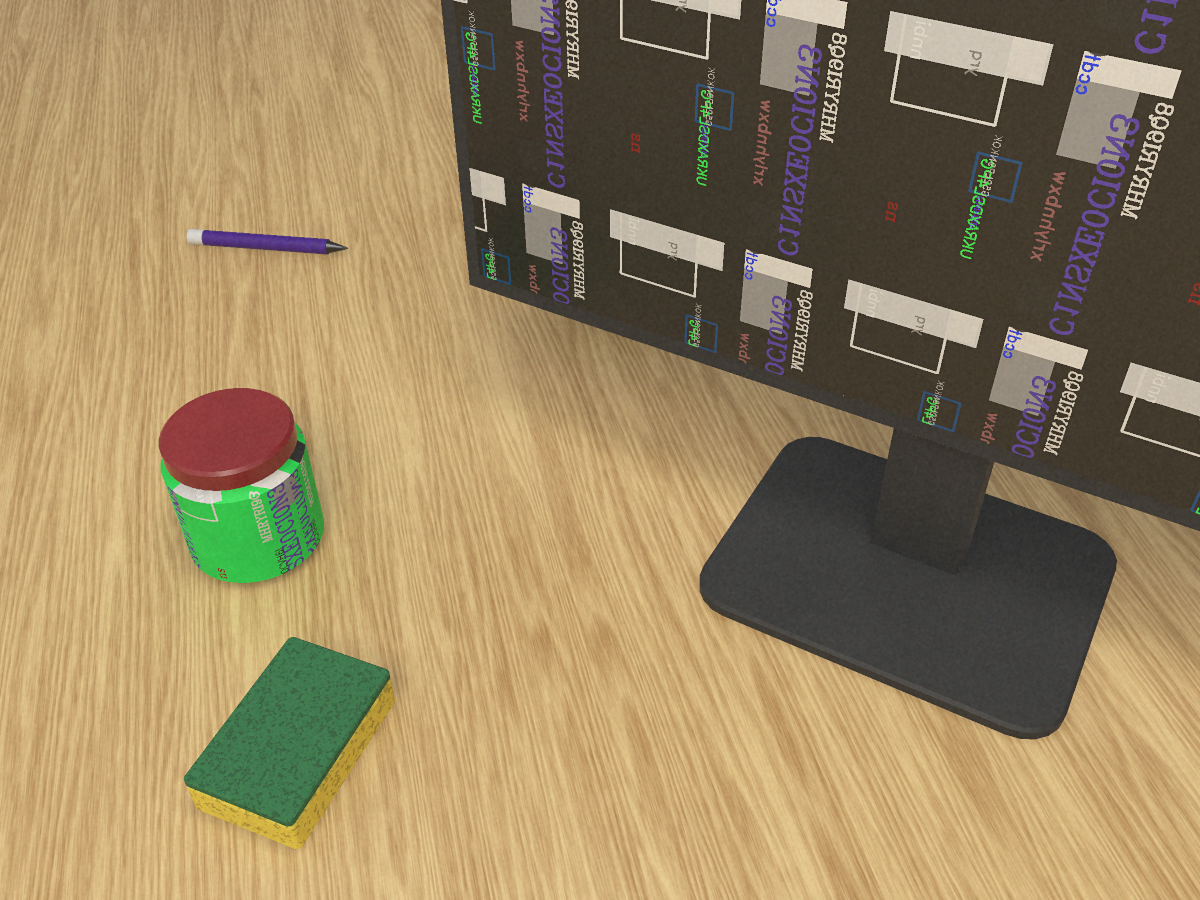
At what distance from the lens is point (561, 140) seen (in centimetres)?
66.5

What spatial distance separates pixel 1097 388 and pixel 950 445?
90 mm

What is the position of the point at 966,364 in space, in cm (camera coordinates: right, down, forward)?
(18.8, -4.4, 62.0)

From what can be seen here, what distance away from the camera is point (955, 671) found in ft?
2.219

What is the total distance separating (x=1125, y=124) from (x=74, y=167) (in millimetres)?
942

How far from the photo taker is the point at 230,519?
0.698 m

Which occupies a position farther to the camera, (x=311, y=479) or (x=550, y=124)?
(x=311, y=479)

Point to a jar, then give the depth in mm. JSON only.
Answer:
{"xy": [241, 484], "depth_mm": 687}

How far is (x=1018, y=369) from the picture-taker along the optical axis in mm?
607

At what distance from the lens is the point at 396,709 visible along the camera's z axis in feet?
2.210

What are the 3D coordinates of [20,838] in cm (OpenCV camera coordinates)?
(-29.7, 19.9, 61.8)

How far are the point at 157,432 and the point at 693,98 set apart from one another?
1.510ft

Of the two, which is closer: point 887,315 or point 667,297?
point 887,315

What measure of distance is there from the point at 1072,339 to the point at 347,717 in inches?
16.26

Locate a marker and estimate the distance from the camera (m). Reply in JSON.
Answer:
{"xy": [262, 241], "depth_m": 1.004}

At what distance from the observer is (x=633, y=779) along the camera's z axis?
2.098ft

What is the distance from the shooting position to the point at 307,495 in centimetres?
73.1

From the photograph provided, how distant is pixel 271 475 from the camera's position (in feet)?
2.290

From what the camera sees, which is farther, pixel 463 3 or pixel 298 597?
pixel 298 597
